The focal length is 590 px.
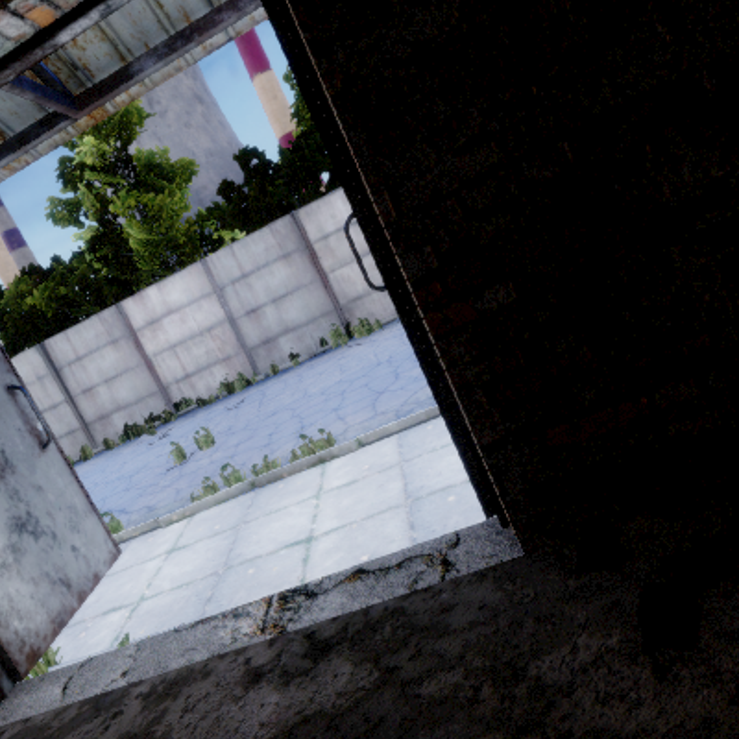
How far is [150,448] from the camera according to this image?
46.0 feet

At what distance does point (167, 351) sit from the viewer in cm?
1686

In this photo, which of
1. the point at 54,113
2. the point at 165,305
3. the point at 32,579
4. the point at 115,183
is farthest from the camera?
the point at 115,183

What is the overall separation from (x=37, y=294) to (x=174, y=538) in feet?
49.2

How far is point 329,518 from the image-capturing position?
5.90m

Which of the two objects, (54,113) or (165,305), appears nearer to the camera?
(54,113)

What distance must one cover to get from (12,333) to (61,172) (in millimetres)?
6415

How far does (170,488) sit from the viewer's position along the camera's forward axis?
376 inches

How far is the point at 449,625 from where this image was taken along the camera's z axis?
1819 mm

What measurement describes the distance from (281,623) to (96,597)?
530 centimetres

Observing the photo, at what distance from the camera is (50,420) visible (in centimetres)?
1724

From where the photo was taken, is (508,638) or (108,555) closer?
(508,638)

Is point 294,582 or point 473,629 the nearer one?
point 473,629

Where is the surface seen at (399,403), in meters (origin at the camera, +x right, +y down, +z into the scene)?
(0.40, 0.52, 8.69)

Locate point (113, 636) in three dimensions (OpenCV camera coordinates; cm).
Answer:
(-246, 258, 526)

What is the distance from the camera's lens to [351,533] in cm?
540

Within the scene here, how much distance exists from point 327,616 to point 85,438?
1765 cm

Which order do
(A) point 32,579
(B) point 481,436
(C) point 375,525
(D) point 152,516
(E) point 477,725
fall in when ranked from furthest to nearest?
(D) point 152,516
(C) point 375,525
(A) point 32,579
(B) point 481,436
(E) point 477,725

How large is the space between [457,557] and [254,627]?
828mm

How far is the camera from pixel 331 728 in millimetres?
1580

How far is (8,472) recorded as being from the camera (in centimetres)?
297

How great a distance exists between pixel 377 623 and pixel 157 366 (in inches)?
642

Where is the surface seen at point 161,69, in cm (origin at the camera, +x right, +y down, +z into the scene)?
(-123, -175, 342)
